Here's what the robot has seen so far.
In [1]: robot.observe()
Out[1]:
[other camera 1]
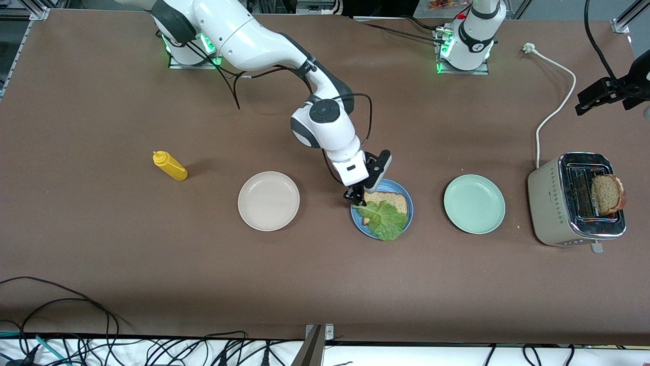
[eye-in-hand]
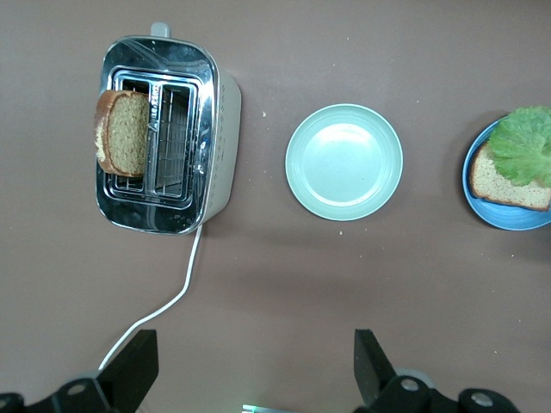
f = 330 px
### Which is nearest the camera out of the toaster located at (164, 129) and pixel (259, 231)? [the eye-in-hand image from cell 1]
the toaster located at (164, 129)

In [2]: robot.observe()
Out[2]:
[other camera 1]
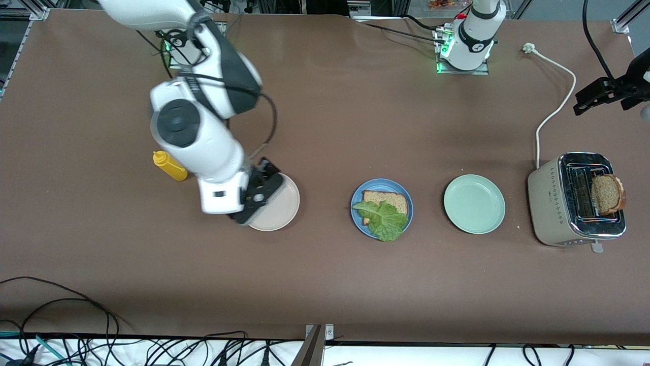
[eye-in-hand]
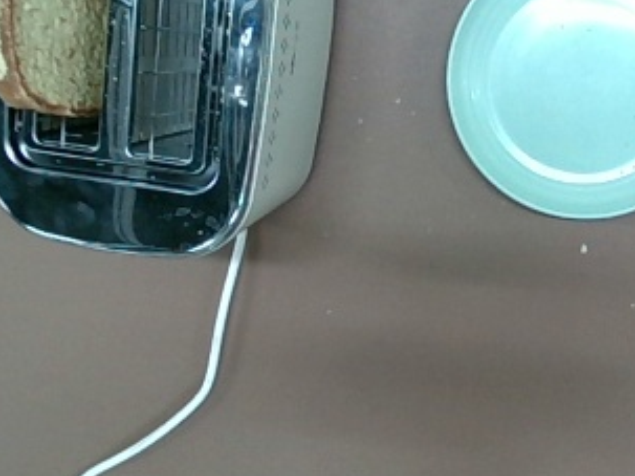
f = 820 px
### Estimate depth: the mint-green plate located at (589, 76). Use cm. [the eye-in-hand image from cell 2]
55.6 centimeters

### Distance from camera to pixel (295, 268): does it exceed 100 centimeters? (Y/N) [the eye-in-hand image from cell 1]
N

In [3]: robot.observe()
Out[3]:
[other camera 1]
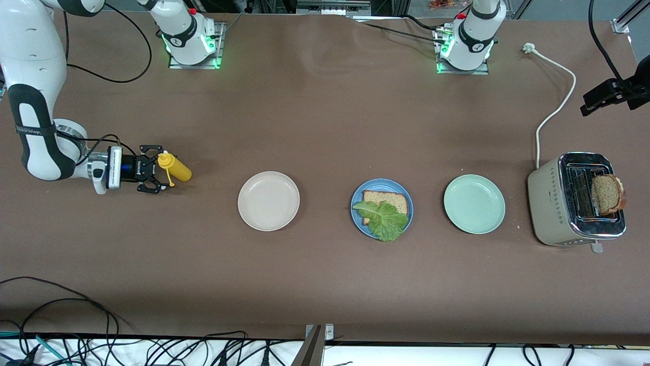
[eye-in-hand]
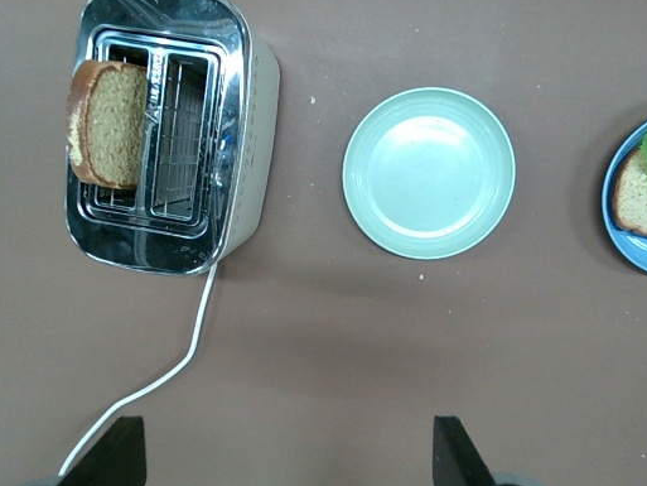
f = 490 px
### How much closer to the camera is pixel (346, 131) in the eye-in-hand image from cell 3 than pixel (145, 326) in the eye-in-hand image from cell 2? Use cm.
9.1 centimeters

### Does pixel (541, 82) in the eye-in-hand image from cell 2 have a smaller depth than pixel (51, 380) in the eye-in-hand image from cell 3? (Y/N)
Y

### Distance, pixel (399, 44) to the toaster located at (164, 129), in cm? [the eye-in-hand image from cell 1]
40.6 centimeters

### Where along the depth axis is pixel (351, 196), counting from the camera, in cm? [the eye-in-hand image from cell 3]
57.9 centimeters

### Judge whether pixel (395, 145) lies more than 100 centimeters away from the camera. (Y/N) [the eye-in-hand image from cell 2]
N

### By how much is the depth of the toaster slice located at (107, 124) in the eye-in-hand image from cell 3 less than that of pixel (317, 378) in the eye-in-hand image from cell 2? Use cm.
25.8 centimeters

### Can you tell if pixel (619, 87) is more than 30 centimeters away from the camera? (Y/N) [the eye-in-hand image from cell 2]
Y

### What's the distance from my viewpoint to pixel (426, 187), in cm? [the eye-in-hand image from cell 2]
60.5 centimeters

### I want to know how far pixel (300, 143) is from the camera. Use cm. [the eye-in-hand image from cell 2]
55.4 centimeters

